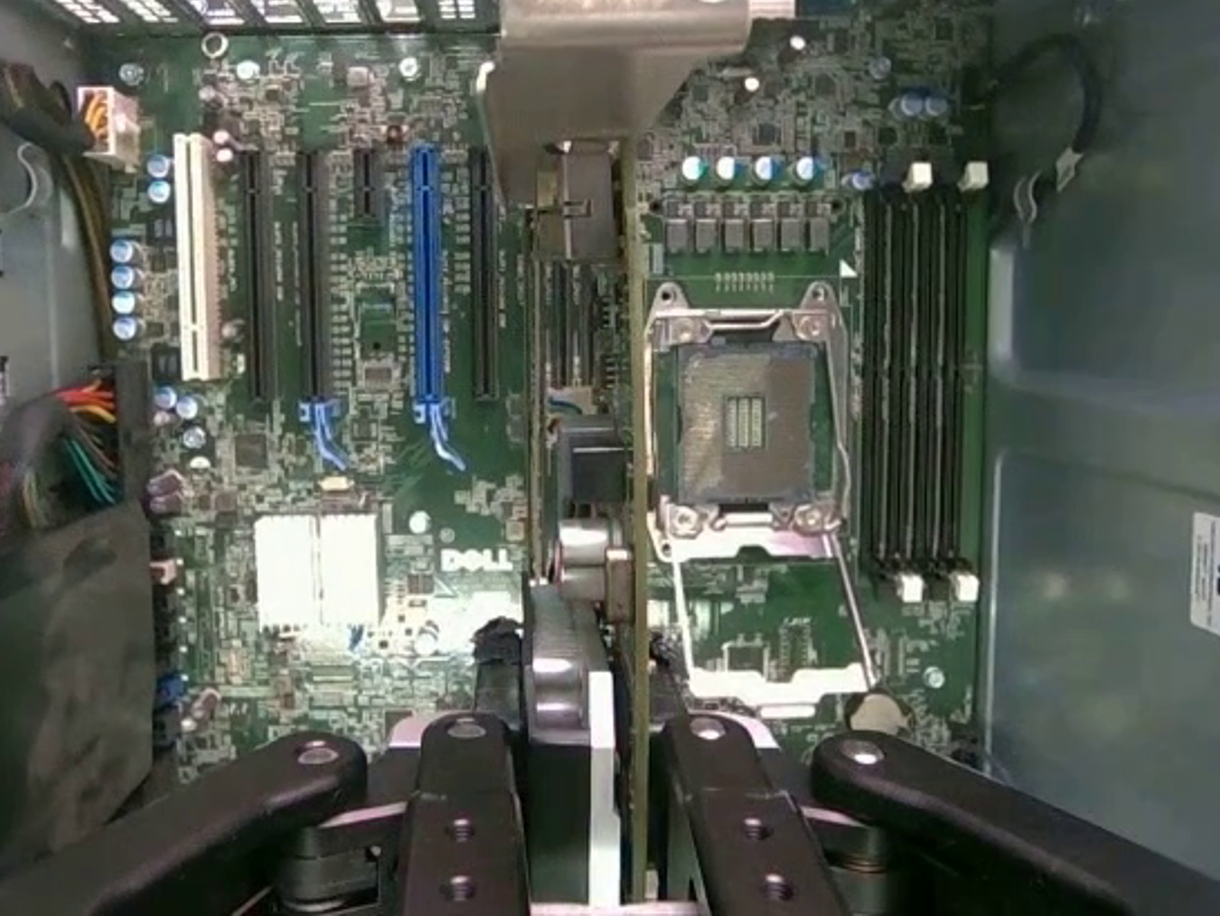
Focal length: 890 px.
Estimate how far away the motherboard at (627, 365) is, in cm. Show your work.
True span ≈ 30.1 cm
Edges: (158, 382), (979, 353)
Span in the image = √((979 - 158)² + (382 - 353)²) = 822 px
Distance = focal length × true span / span in the image = 890 × 30.1 / 822 = 32.6 cm
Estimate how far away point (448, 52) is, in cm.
31.6
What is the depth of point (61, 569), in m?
0.247
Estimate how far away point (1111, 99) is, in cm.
25.6
